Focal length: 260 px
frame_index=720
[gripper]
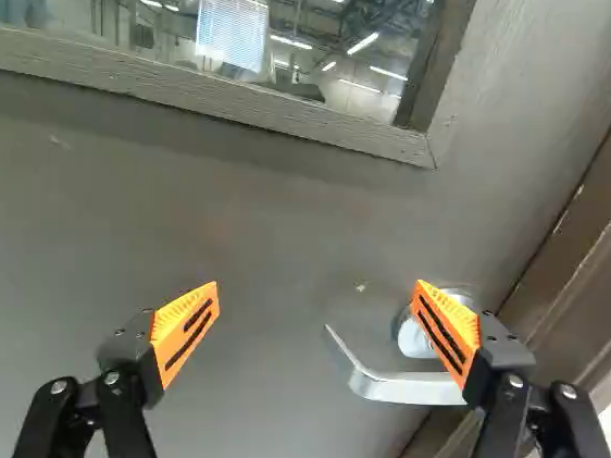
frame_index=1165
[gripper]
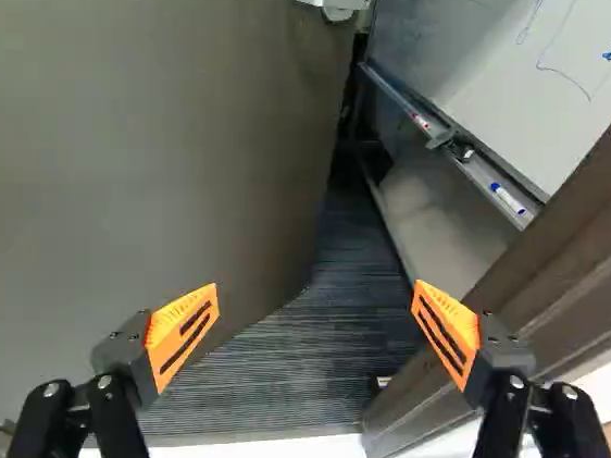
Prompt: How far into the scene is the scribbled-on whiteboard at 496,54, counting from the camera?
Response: 719 millimetres

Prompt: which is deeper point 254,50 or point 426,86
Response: point 426,86

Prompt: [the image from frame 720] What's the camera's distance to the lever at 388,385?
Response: 183 millimetres

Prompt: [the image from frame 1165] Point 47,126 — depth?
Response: 306 millimetres

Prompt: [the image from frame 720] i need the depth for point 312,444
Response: 319 millimetres

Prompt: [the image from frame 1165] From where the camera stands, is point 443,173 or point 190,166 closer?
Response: point 190,166

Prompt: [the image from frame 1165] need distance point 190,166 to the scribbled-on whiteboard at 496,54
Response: 880 millimetres

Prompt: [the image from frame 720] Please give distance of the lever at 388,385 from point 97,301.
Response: 230 millimetres

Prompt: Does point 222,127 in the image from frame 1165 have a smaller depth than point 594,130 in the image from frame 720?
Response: no

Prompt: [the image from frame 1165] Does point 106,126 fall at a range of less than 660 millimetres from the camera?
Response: yes

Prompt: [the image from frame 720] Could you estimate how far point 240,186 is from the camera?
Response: 181 millimetres

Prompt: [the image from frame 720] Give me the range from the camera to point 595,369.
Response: 187 millimetres

